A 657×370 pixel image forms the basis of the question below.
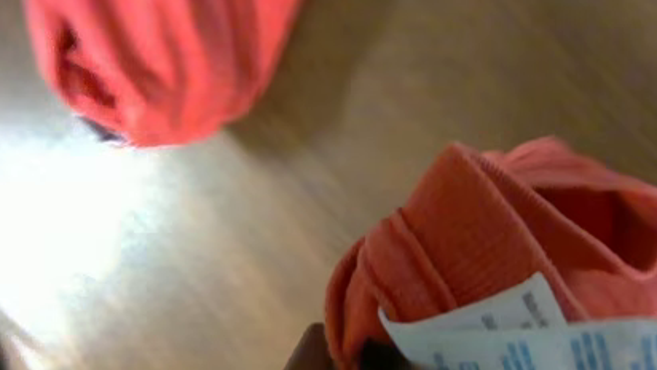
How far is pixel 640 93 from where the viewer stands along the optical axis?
0.296 m

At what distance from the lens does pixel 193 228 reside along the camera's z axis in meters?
0.393

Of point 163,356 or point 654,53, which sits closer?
point 654,53

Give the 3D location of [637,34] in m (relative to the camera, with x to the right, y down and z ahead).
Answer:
(0.181, -0.088, 0.299)

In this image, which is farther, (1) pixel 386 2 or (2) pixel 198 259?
(2) pixel 198 259

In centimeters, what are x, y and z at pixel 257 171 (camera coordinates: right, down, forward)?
(-5.1, -0.9, 37.7)

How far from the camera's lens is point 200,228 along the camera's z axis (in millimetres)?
390

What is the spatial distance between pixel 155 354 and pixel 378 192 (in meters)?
0.215

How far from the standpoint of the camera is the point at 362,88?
0.356m

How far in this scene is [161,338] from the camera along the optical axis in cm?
39.4

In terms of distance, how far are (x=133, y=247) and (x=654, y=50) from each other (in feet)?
1.258

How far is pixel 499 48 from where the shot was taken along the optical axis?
326 mm

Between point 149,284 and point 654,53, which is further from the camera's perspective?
point 149,284

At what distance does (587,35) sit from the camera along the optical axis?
309 millimetres

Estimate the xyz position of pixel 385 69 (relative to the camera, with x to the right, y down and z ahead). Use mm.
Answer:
(38, -77, 351)

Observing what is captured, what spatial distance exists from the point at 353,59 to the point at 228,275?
177 millimetres

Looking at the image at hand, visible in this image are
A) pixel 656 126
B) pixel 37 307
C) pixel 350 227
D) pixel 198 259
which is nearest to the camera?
pixel 656 126

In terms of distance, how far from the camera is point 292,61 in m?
0.375

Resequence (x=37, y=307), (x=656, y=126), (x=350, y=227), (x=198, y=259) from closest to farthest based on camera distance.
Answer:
1. (x=656, y=126)
2. (x=350, y=227)
3. (x=198, y=259)
4. (x=37, y=307)

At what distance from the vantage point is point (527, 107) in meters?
0.317

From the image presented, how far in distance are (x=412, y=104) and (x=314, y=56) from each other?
0.079 metres

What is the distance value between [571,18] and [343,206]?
18.4 centimetres

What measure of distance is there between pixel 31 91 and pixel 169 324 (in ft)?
0.793
